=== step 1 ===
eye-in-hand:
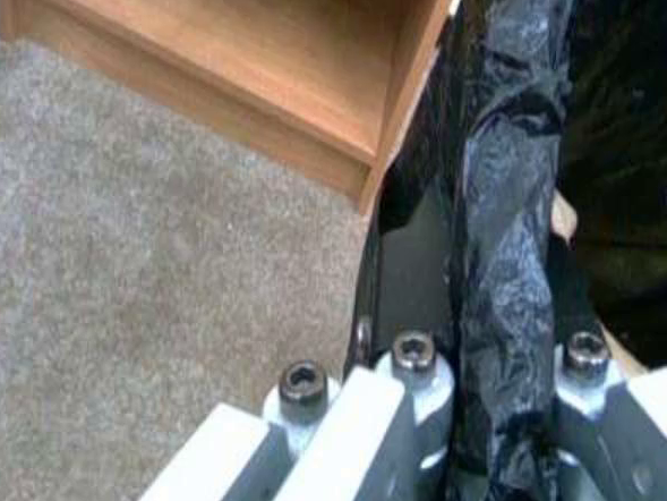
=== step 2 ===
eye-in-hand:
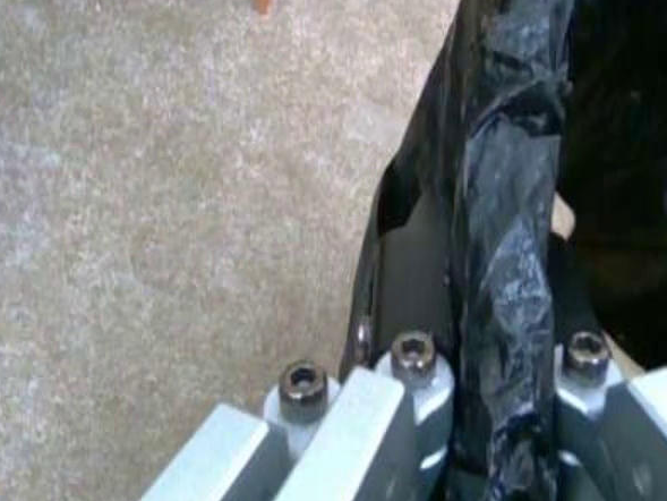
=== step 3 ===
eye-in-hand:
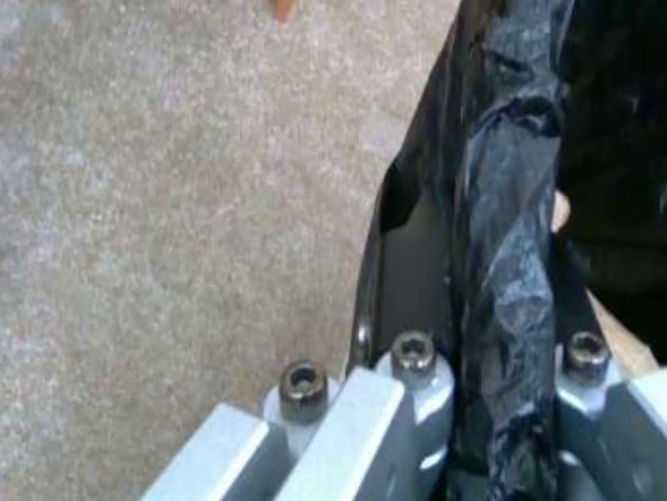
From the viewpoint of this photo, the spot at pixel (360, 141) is 55 cm away.
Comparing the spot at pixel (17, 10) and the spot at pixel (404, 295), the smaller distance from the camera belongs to the spot at pixel (404, 295).
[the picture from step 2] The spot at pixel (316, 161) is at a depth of 51 cm.
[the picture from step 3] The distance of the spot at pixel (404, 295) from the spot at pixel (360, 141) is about 45 cm.
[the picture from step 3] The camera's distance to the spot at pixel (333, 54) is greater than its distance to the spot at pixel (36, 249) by 19 cm.
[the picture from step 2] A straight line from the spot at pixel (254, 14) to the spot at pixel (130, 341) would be 28 cm long.
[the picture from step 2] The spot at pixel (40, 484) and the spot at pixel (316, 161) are 28 cm apart.
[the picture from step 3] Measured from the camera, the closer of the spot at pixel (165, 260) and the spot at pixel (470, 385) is the spot at pixel (470, 385).
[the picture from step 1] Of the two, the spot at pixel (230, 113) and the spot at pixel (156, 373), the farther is the spot at pixel (230, 113).
